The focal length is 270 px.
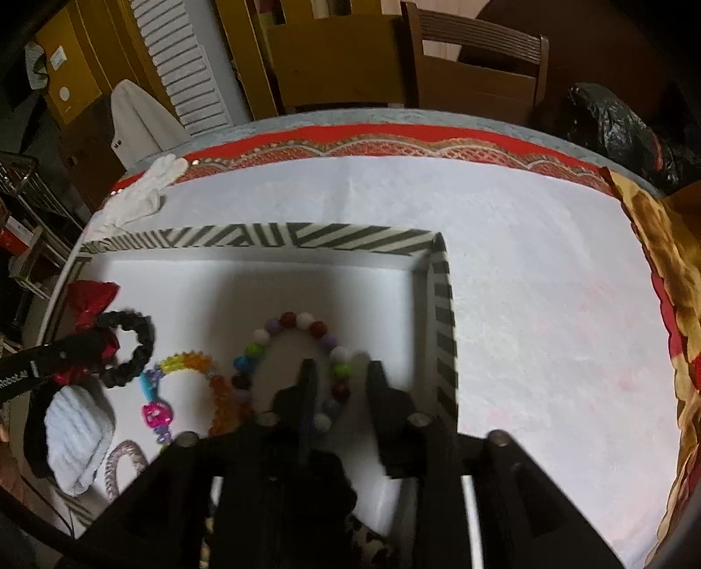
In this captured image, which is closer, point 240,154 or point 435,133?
point 435,133

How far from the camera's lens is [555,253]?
155 mm

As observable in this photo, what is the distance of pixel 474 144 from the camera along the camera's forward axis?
0.223m

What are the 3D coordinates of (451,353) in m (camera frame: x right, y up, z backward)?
(0.045, -0.022, -0.099)

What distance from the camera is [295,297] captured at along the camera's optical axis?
157 millimetres

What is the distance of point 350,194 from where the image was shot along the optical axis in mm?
199

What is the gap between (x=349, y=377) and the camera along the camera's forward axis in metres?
0.131

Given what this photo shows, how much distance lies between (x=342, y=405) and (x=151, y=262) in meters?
0.194

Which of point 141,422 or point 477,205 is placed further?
point 477,205

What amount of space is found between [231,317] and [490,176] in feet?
0.797

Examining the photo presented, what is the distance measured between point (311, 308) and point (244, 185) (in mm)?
151

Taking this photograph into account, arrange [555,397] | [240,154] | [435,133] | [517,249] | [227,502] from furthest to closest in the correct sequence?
[240,154] > [435,133] > [517,249] > [555,397] > [227,502]

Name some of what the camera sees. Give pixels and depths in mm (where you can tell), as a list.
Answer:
- white-covered worktop [547,306]: 138 mm
- silvery bangle [122,464]

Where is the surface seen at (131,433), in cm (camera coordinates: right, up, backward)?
(-14.3, -9.3, -12.6)

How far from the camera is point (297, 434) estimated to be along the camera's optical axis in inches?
2.93

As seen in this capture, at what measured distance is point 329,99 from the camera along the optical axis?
581 millimetres

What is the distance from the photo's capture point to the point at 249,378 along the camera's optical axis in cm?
13.6

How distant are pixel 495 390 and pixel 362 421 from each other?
0.074 m
